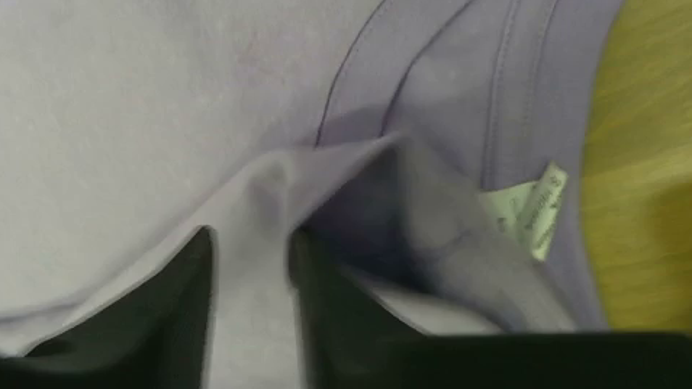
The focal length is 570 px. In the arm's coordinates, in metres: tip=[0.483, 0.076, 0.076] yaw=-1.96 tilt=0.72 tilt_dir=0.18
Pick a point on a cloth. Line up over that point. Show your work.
Cloth: pixel (108, 32)
Spot straight below the gripper: (302, 197)
Gap right in the picture ≈ -0.090 m
Gap up in the picture ≈ 0.048 m
Picture right, in the arm's axes = (cos(yaw), sin(yaw)) = (cos(-1.96), sin(-1.96)) = (-0.379, -0.925)
Picture up, in the arm's axes = (-sin(yaw), cos(yaw)) = (0.925, -0.379)
Move = gap right * picture right + gap up * picture up = -0.090 * (-0.379, -0.925) + 0.048 * (0.925, -0.379) = (0.079, 0.065) m
Goal = tip + move = (0.483, 0.076) + (0.079, 0.065) = (0.562, 0.141) m
Distance to move = sqrt(0.079^2 + 0.065^2) = 0.102 m
Lined up before moving (within 0.02 m)? 0.102 >= 0.02, so no
